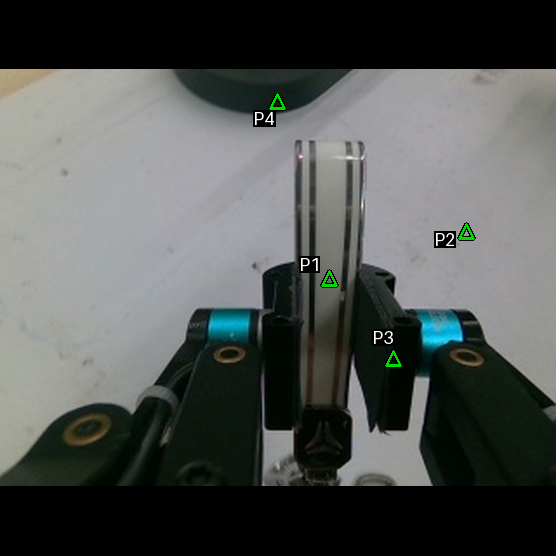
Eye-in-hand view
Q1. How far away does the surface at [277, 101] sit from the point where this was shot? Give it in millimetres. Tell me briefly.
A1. 316mm, roughly.

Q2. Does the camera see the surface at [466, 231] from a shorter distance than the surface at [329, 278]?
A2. Nope

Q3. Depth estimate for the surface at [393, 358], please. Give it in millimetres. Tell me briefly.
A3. Approximately 75mm.

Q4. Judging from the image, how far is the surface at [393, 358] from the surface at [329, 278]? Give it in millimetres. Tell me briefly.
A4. 24mm or so.

